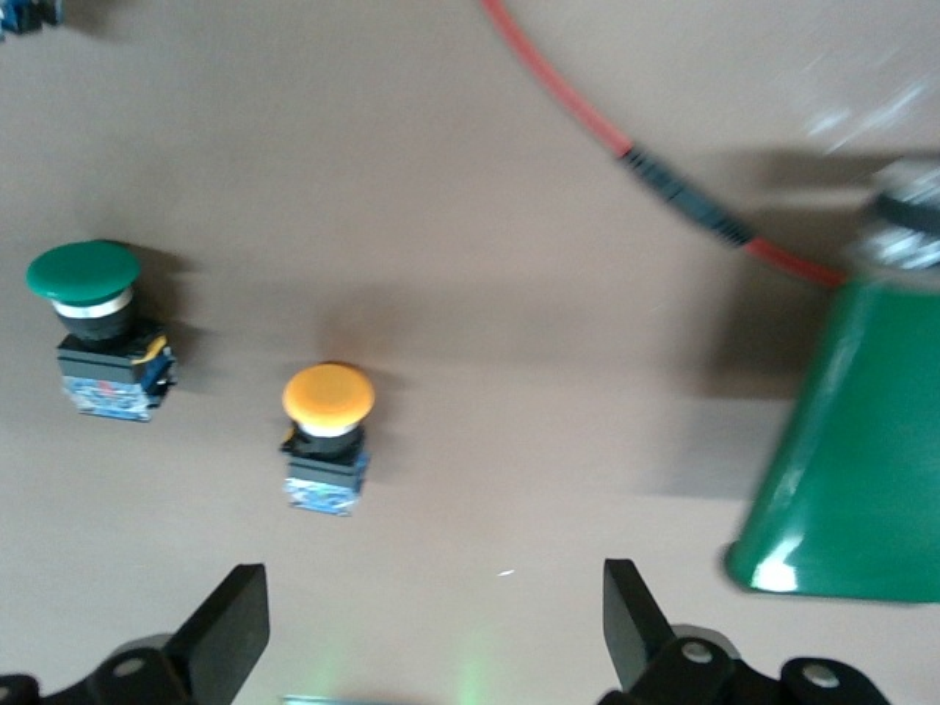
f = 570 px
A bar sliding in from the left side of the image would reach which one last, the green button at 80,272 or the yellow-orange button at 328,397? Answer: the yellow-orange button
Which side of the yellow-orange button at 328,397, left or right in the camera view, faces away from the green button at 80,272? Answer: right
